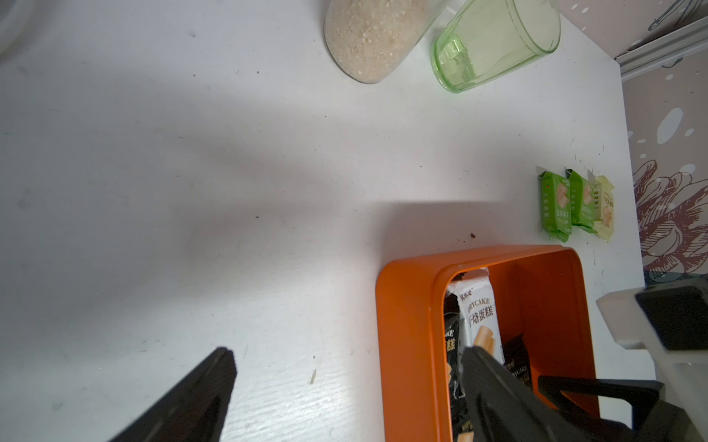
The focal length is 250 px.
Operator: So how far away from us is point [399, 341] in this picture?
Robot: 162mm
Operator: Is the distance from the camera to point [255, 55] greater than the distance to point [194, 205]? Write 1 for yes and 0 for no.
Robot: 1
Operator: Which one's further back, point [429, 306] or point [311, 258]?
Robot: point [311, 258]
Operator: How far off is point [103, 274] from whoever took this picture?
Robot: 116mm
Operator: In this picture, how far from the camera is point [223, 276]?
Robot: 139mm
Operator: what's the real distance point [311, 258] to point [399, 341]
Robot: 78mm
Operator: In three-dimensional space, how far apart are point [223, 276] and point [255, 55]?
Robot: 130mm
